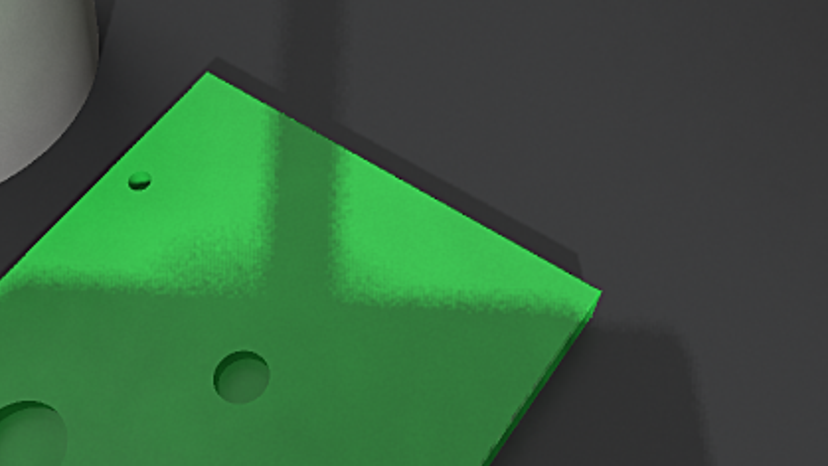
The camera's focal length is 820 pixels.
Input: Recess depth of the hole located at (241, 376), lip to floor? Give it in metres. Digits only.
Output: 0.004
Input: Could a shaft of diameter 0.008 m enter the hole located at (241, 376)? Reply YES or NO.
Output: YES
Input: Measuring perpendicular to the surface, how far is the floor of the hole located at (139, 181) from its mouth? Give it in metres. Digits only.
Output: 0.005
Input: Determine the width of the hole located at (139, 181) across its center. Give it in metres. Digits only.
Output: 0.005
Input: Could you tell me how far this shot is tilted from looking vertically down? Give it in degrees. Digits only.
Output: 31
